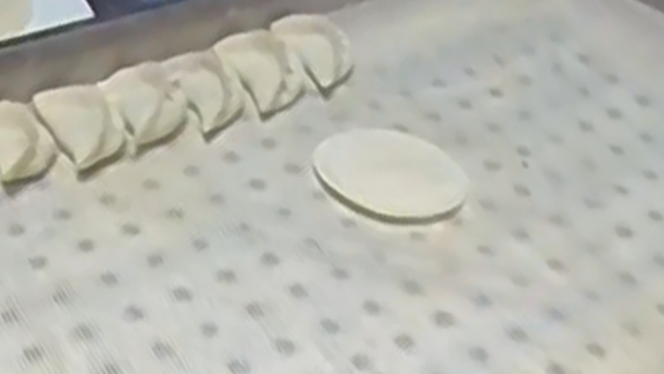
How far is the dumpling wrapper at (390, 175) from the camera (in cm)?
61.7
